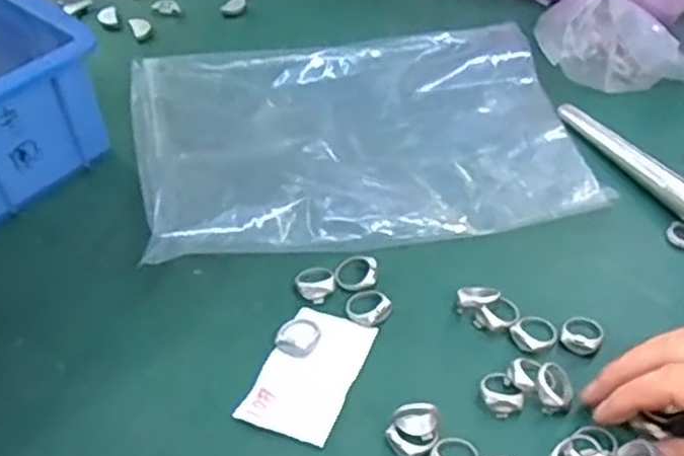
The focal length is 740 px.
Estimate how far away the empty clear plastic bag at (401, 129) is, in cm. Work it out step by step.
Edge pixels: (137, 171), (566, 129)
True span ≈ 29.4 cm
Apparent span = √((566 − 137)² + (171 − 129)²) = 431 px
Depth = focal length × true span / apparent span = 740 × 29.4 / 431 = 50.5 cm
